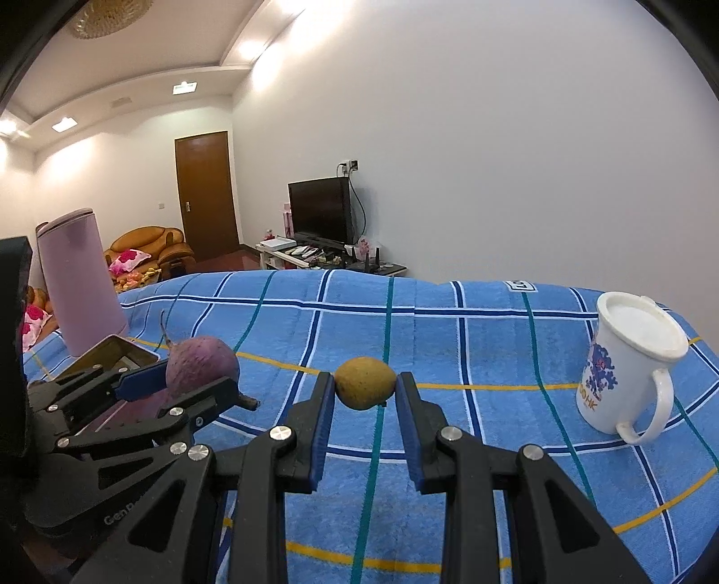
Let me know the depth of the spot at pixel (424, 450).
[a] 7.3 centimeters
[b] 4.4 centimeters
a
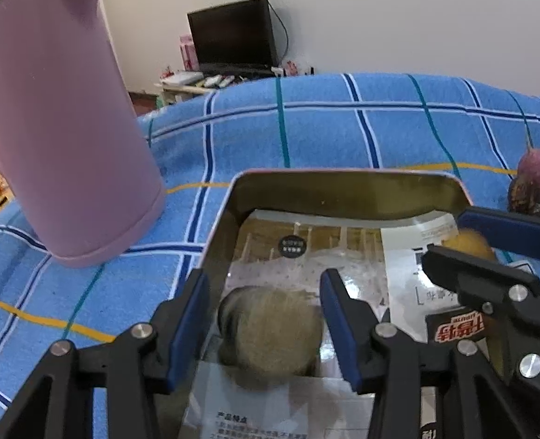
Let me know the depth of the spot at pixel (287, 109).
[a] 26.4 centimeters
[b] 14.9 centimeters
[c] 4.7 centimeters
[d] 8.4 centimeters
a
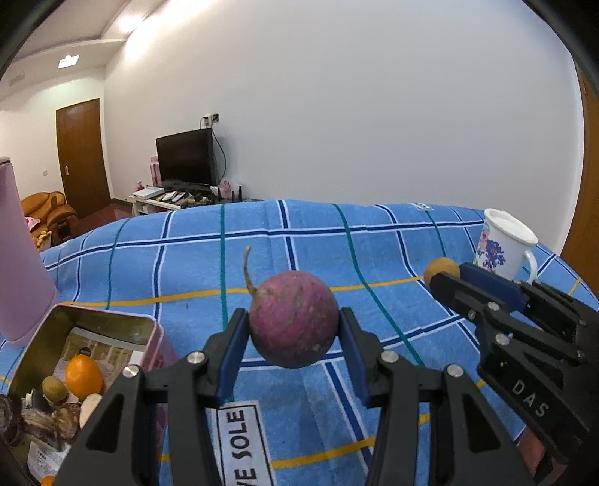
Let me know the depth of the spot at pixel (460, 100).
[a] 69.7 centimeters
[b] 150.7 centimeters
a
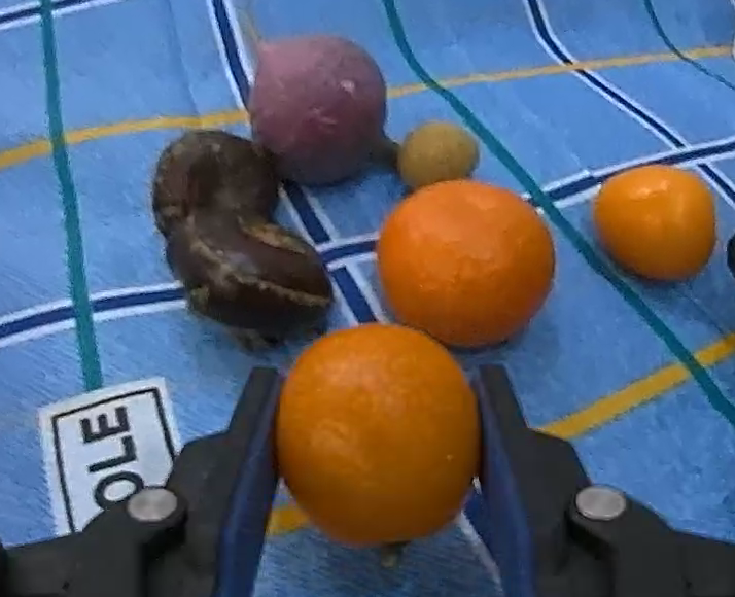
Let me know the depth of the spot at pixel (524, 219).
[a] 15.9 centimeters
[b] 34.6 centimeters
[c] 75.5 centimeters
a
